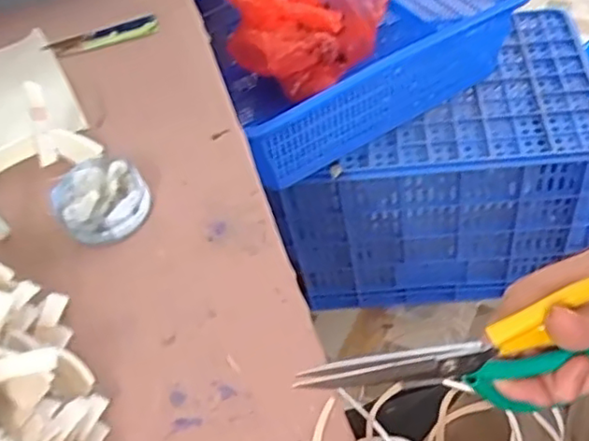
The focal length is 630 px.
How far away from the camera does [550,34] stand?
1.12 metres

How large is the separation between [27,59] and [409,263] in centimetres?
70.5

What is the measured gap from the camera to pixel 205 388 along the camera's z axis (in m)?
0.41

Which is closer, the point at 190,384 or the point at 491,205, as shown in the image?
the point at 190,384

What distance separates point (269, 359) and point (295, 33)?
0.70 meters

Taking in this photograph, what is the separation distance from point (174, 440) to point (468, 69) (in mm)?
819

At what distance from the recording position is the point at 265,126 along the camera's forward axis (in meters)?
0.82

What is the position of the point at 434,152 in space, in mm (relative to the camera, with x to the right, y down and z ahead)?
(220, -106, 982)

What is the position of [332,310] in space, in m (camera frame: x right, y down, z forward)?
(0.077, 0.182, 1.258)

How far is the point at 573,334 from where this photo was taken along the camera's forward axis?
26.4cm

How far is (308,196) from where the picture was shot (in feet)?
3.38

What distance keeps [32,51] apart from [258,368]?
473 mm

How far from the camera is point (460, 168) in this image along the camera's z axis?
3.158 feet

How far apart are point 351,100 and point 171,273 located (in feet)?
1.62

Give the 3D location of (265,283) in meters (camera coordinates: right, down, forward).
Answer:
(-0.021, 0.047, 0.462)

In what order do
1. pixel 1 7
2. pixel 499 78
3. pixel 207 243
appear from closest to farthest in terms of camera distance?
pixel 207 243 < pixel 1 7 < pixel 499 78

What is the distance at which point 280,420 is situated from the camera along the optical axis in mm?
388

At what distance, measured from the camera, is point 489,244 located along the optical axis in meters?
1.10

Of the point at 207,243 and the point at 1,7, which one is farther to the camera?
the point at 1,7

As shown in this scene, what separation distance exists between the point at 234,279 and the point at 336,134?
51.5 cm

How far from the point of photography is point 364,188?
39.50 inches

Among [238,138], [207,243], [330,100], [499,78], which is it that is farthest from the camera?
[499,78]

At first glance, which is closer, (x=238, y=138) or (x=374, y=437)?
(x=374, y=437)
